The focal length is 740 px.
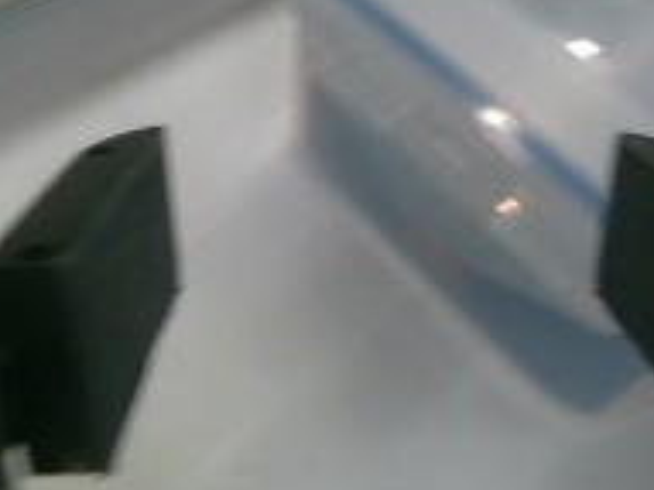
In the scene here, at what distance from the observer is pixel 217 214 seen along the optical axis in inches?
7.49

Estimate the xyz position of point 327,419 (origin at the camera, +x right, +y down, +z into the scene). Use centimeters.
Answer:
(0.0, 3.8, 16.7)

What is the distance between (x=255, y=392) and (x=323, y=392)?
15 millimetres

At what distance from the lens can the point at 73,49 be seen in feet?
0.694

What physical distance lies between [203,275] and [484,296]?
0.070 meters

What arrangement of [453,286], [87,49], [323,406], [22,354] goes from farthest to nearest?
[87,49]
[453,286]
[323,406]
[22,354]

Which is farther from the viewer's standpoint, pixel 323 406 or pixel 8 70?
pixel 8 70

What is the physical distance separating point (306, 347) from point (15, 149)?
0.092 meters

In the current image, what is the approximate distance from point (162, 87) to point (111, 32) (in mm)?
26

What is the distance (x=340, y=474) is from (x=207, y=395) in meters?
0.034

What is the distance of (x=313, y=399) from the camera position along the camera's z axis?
6.66 inches

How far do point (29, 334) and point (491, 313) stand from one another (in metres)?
0.131

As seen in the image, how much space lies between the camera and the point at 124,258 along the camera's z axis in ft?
0.282

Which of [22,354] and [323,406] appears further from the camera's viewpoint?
[323,406]

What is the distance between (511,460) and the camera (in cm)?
16.8

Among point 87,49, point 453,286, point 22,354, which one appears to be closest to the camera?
point 22,354

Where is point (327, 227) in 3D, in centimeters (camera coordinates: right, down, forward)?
(0.0, -0.5, 19.2)

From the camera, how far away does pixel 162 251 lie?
9.9cm

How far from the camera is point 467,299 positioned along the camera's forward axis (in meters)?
0.187

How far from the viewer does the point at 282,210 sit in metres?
0.193

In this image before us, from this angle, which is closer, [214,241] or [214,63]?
[214,241]

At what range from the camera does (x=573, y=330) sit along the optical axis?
186 mm

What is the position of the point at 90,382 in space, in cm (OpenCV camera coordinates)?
(-2.4, 1.4, 7.7)
